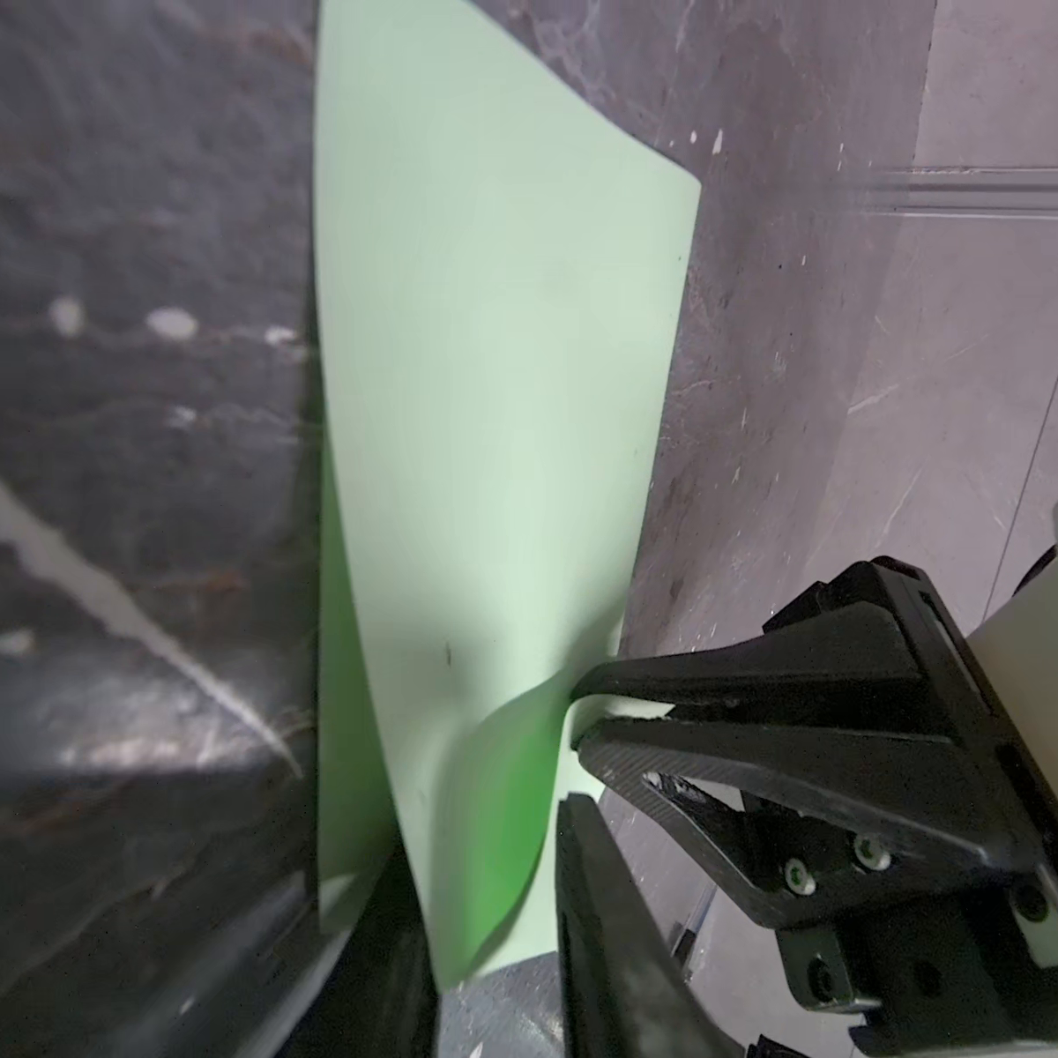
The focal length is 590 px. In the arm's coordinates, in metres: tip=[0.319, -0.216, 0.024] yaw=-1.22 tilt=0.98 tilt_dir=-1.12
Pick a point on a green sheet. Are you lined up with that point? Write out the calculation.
Green sheet: pixel (502, 222)
Going straight down, the gripper lands at: (436, 804)
Offset right in the image ≈ 0.012 m
Offset up in the image ≈ 0.085 m
Image right, in the arm's axes = (cos(yaw), sin(yaw)) = (cos(-1.22), sin(-1.22)) = (0.344, -0.939)
Image up, in the arm's axes = (-sin(yaw), cos(yaw)) = (0.939, 0.344)
Move = offset right × image right + offset up × image up = 0.012 × (0.344, -0.939) + 0.085 × (0.939, 0.344) = (0.084, 0.018) m
Goal = tip + move = (0.319, -0.216) + (0.084, 0.018) = (0.403, -0.198) m
Distance to move = √(0.084² + 0.018²) = 0.086 m
Lined up (within 0.02 m)? 0.086 ≥ 0.02, so no
